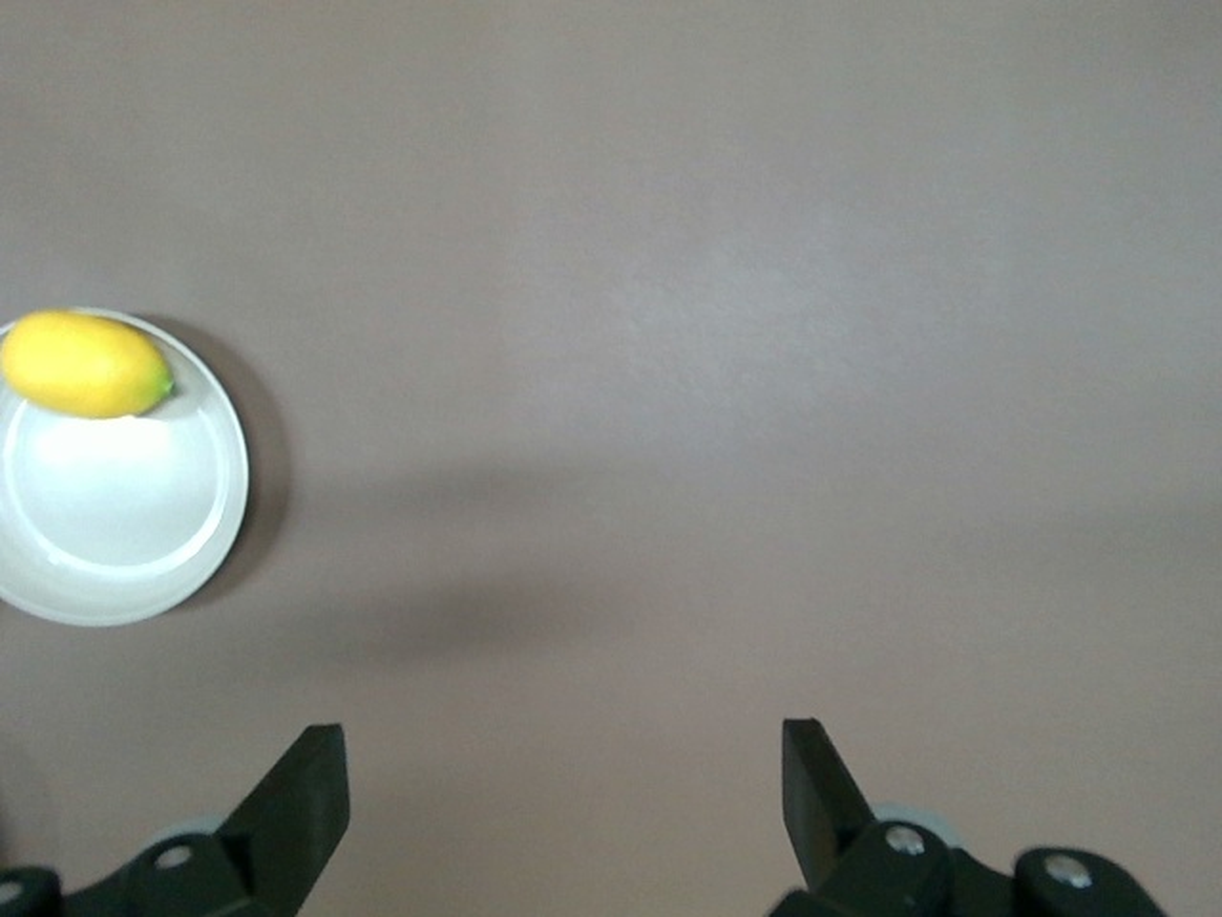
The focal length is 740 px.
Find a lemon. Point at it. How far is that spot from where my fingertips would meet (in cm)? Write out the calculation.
Where the fingertips would meet: pixel (567, 730), depth ≈ 16.4 cm
Lemon: pixel (83, 363), depth ≈ 40.9 cm
Forward = object depth − fingertip depth = 40.9 − 16.4 = 24.5 cm
Right of the fingertips ≈ -28.7 cm
Down from the fingertips ≈ -11.4 cm
Total distance = √(forward² + right² + down²) = √(24.5² + (-28.7)² + (-11.4)²) = 39.4 cm
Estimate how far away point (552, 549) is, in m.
0.49
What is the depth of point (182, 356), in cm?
46.4
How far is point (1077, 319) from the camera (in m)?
0.48
